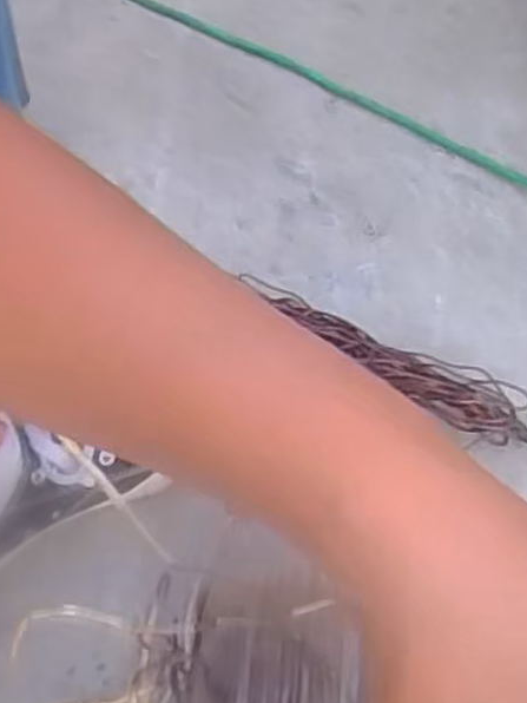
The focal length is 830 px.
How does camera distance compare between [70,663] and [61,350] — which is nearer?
[61,350]

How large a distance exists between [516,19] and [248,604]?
2.179ft

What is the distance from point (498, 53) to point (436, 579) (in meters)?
0.731

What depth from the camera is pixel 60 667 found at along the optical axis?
0.568 m

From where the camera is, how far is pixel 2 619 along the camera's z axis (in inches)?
22.83

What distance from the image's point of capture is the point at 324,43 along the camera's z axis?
793 mm

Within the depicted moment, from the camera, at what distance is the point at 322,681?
1.301 feet

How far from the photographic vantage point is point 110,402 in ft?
0.750

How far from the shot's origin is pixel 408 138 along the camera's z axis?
0.761 meters

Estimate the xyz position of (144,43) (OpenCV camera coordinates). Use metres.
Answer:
(-0.119, -0.309, 0.827)

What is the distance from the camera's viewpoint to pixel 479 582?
175 millimetres

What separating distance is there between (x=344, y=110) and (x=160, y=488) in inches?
15.72

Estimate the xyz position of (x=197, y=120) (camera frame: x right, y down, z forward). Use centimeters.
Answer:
(-6.2, -21.9, 78.2)

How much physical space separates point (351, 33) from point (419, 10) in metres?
0.082

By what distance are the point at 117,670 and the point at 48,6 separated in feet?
2.094

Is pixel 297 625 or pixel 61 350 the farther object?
pixel 297 625

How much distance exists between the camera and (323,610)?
410 mm

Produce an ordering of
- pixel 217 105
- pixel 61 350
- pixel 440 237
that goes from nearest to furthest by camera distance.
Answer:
pixel 61 350 < pixel 440 237 < pixel 217 105

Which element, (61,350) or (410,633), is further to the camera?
(61,350)

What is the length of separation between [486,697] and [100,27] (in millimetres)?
809

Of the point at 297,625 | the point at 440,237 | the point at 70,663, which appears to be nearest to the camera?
the point at 297,625

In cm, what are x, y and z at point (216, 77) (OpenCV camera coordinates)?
(-4.5, -26.7, 80.2)

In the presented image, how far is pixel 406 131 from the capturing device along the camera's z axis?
0.764 metres
